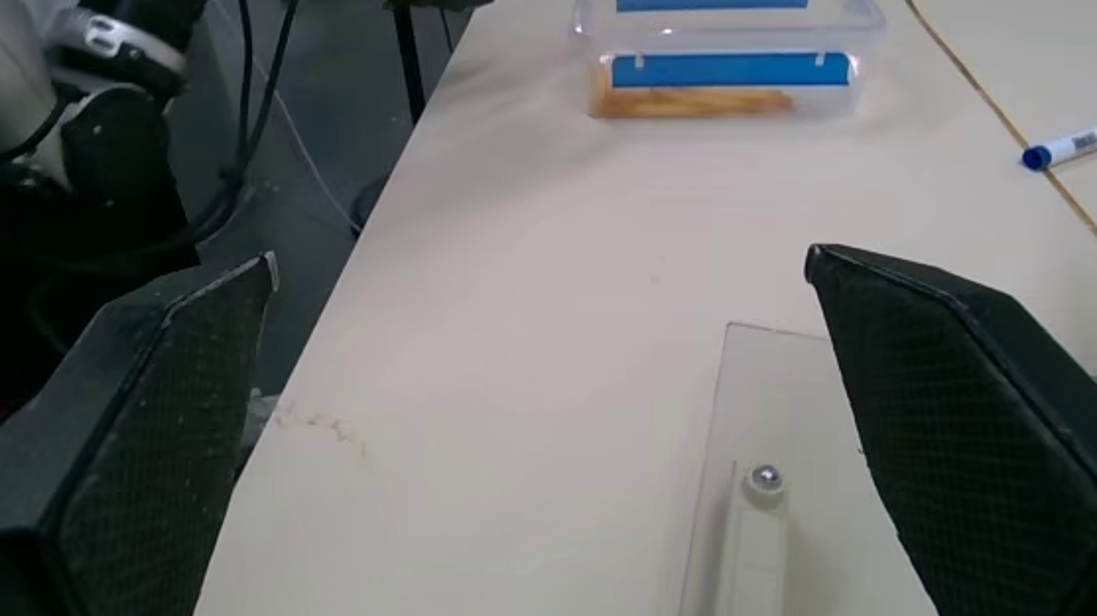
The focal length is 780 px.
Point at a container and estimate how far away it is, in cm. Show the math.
Location: (709, 60)
Endpoints: (572, 41), (877, 41)
Size in the image = 877 - 572 = 305 px
Real size ≈ 18.7 cm
Distance = focal length * real size / size in the image = 780 * 18.7 / 305 = 47.8 cm
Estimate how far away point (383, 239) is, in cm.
43.0
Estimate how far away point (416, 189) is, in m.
0.468
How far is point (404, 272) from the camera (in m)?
0.406
